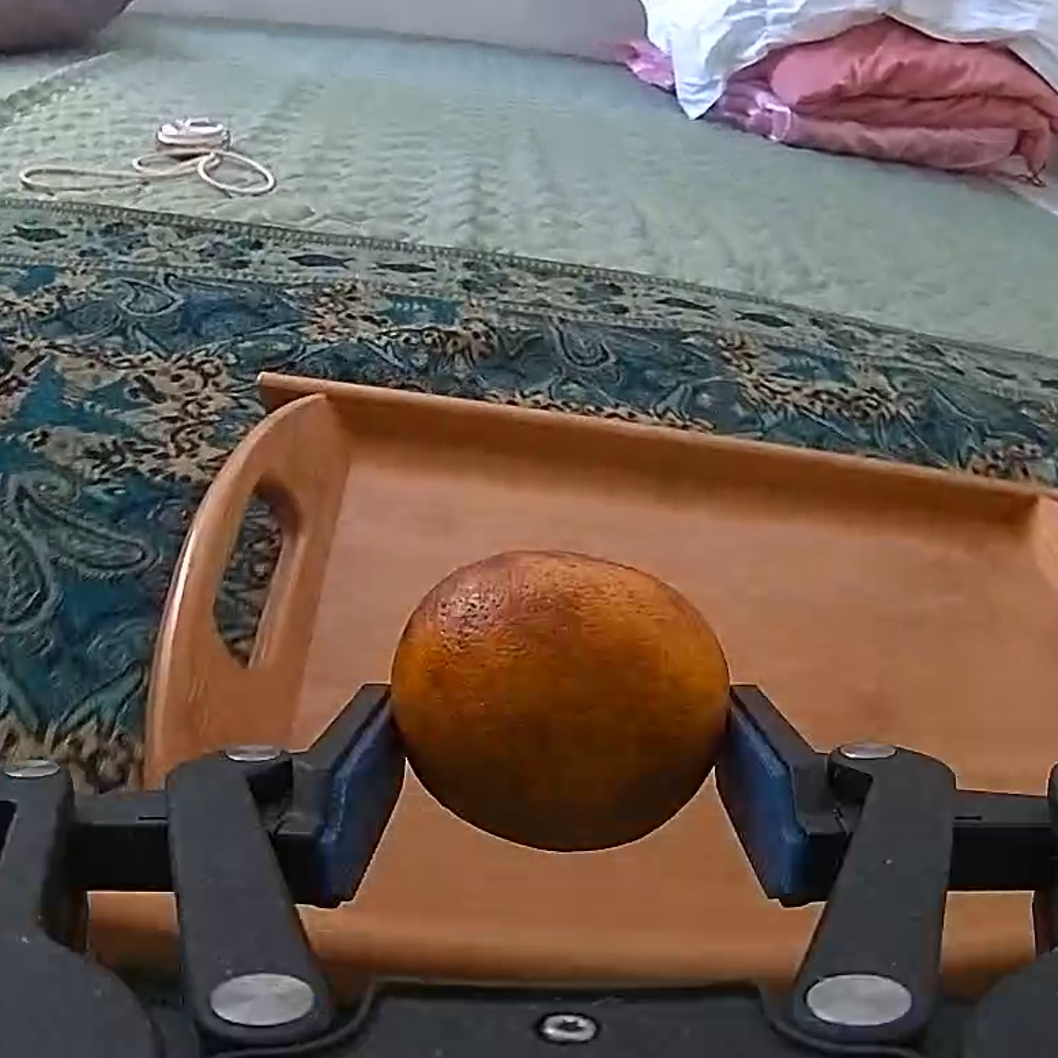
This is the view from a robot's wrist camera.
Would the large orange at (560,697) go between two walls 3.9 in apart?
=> yes
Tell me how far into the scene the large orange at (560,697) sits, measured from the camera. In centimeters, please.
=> Estimated at 12.5 cm.
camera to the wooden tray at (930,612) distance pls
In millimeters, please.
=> Roughly 370 mm from the viewpoint.
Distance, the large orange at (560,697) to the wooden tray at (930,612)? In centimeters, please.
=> It's about 28.4 cm.
